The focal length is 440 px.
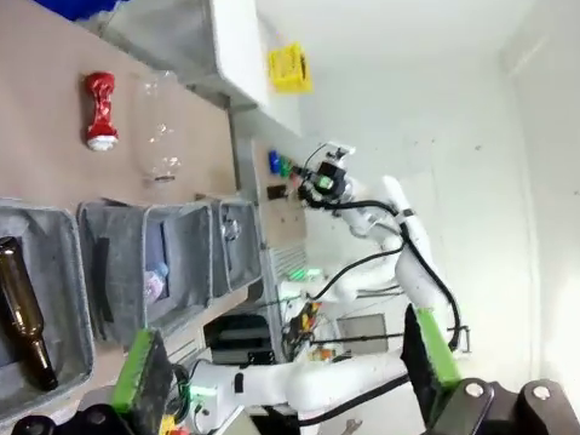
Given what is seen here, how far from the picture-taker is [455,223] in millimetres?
3707

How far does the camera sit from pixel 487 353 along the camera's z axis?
12.124ft

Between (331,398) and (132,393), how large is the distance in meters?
1.014

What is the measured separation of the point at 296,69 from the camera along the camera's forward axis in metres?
2.473

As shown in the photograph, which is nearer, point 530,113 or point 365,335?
point 365,335

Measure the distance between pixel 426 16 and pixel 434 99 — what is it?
1050 mm

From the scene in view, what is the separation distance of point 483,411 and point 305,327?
2552 millimetres

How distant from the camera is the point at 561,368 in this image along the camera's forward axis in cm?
290.8

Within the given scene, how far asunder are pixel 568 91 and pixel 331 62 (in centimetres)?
199.0

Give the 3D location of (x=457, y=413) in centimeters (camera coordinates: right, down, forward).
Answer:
(3.8, 4.4, 8.8)

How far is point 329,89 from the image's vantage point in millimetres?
3867

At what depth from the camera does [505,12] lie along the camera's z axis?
259.3cm

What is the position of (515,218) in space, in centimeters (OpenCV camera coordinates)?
(201.9, 1.5, 359.0)

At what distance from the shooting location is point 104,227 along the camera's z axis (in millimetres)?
602

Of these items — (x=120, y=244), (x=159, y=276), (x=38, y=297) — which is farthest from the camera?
(x=159, y=276)

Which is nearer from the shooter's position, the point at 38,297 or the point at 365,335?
the point at 38,297

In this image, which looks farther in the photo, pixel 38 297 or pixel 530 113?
pixel 530 113

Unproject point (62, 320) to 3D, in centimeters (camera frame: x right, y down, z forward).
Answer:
(-29.7, 13.7, 51.3)

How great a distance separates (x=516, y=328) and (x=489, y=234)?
93.4 centimetres

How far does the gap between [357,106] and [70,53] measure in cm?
342.7

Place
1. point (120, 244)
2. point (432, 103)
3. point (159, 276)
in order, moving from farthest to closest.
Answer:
1. point (432, 103)
2. point (159, 276)
3. point (120, 244)

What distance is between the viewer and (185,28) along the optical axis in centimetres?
213.0

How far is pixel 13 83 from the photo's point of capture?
491 mm
